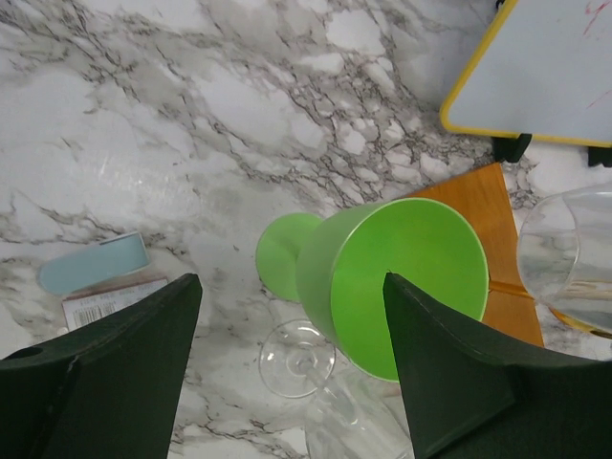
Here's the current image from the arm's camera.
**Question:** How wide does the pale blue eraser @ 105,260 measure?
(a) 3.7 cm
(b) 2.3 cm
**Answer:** b

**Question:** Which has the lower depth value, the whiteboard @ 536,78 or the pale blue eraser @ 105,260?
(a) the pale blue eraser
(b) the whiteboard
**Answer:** a

